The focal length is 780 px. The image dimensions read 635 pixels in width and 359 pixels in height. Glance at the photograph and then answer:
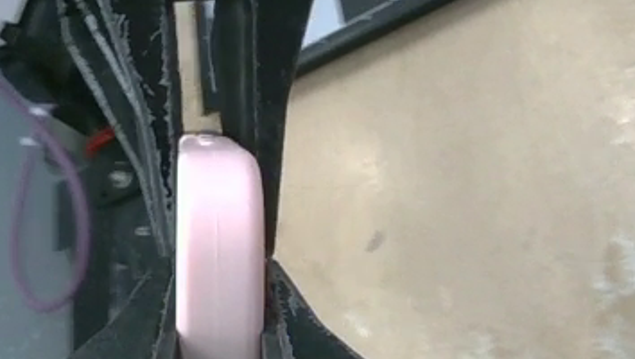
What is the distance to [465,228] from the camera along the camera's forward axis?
45.1cm

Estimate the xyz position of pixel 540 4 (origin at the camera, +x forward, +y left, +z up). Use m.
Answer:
(0.481, -0.132, 0.104)

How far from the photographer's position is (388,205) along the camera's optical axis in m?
0.483

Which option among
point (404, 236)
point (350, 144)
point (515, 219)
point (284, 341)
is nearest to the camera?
point (284, 341)

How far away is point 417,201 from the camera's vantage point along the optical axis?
0.474 meters

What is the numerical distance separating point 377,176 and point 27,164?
1.154ft

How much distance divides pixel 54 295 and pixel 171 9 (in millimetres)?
491

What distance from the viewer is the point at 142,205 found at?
1.927 feet

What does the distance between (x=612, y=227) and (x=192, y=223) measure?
34.8 cm

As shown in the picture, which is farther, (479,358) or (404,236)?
(404,236)

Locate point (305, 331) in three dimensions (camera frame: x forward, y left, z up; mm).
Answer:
(105, 2, -20)

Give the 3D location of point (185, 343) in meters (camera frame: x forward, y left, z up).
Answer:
(0.102, 0.018, -0.022)

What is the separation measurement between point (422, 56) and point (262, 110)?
355 mm

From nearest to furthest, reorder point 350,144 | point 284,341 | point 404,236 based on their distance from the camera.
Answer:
point 284,341 < point 404,236 < point 350,144

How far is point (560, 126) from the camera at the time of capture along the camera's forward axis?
445 mm

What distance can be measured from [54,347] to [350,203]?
0.261m

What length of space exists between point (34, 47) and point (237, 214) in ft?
1.531

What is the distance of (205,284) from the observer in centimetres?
10.3

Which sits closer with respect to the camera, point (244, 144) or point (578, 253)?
point (244, 144)

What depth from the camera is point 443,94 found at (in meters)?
0.492

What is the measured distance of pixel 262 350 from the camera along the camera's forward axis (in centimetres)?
10.3

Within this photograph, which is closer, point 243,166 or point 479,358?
point 243,166

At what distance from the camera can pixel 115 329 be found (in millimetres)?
102
